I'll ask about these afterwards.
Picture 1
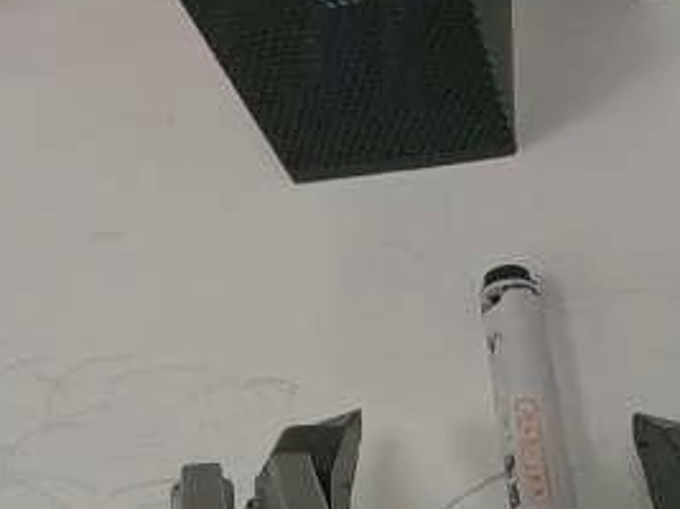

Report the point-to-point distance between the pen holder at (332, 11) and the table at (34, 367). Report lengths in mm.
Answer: 144 millimetres
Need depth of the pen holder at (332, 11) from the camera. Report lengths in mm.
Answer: 250 millimetres
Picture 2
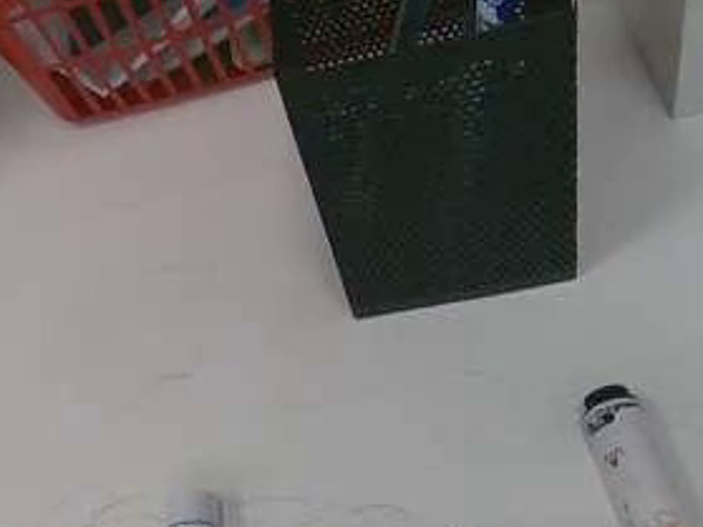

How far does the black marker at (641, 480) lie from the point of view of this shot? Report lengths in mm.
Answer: 271 millimetres
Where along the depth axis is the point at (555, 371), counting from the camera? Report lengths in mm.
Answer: 310 millimetres
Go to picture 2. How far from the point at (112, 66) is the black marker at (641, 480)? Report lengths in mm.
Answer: 243 millimetres
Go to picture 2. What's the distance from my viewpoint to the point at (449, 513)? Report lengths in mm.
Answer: 289 millimetres
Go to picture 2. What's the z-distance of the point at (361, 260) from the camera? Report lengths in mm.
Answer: 308 millimetres
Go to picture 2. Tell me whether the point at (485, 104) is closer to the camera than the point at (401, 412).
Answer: Yes
